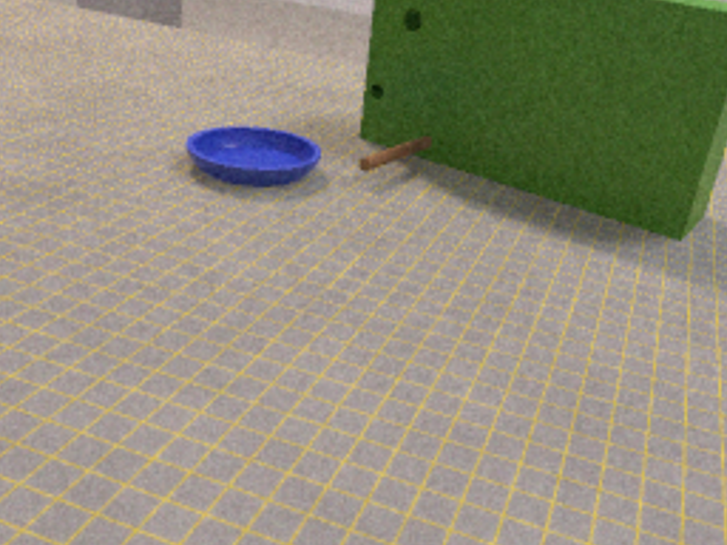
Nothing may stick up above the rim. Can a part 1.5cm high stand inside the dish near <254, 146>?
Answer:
no
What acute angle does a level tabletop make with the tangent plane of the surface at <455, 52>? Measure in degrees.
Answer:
90°
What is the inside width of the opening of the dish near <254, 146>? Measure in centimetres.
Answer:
6.3cm
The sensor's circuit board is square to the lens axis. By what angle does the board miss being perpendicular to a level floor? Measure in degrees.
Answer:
27°
